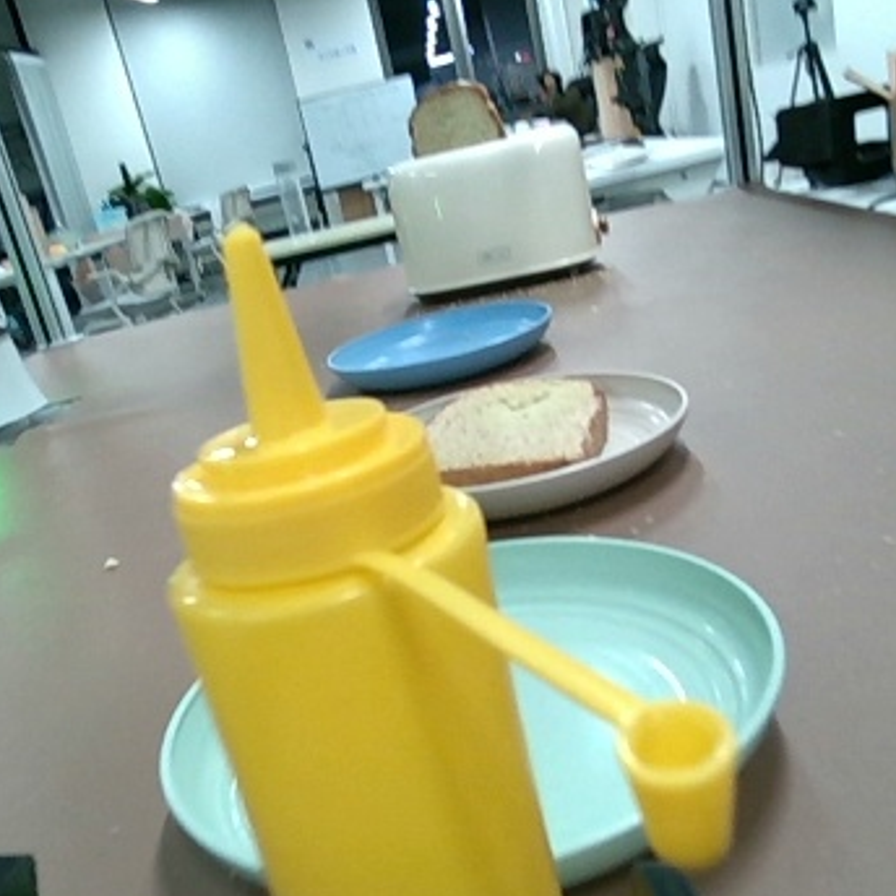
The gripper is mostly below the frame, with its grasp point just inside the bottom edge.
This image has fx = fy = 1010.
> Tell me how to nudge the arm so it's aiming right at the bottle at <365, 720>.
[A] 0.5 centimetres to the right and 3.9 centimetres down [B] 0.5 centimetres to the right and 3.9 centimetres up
[B]
